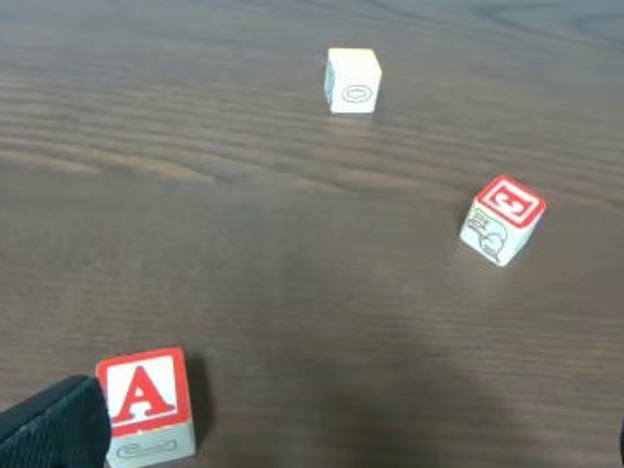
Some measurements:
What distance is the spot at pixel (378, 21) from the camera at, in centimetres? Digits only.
45.8
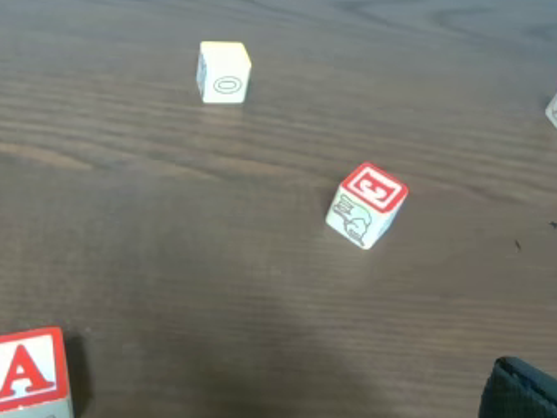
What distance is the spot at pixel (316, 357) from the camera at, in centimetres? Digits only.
25.5
